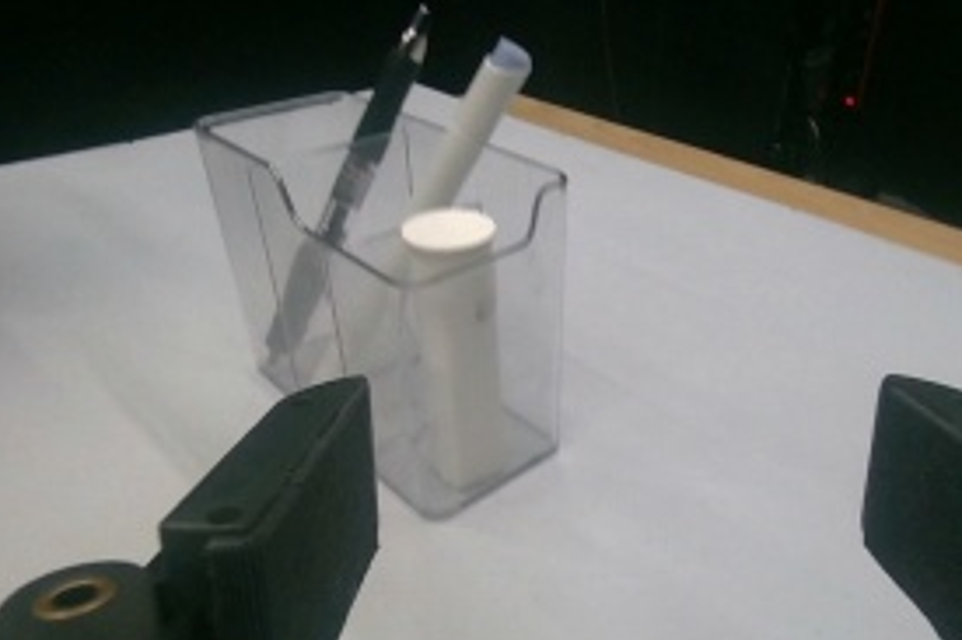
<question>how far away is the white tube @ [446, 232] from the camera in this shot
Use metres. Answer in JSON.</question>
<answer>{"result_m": 0.212}</answer>
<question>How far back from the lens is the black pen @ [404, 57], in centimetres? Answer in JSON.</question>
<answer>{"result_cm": 25.6}</answer>
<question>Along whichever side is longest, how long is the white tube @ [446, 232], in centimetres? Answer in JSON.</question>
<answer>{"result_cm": 8.6}</answer>
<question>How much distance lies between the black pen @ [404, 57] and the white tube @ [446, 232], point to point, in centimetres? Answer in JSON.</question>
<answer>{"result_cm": 8.2}</answer>
